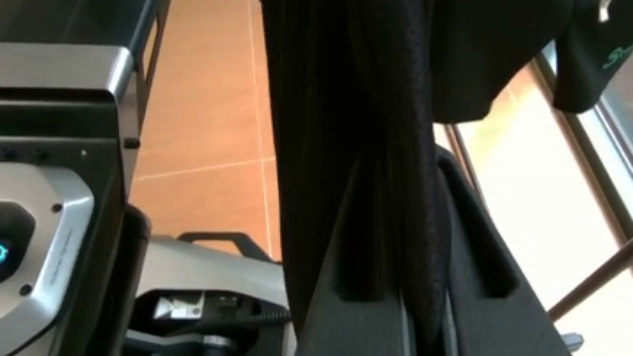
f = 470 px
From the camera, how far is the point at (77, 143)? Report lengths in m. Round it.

roughly 0.41 m

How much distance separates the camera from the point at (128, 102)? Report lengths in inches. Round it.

roughly 17 in

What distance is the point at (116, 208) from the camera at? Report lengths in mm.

roughly 409 mm

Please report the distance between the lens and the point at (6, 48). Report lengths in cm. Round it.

roughly 43 cm

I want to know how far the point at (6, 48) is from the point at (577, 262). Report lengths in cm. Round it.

roughly 125 cm

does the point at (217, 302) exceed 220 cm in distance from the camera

no

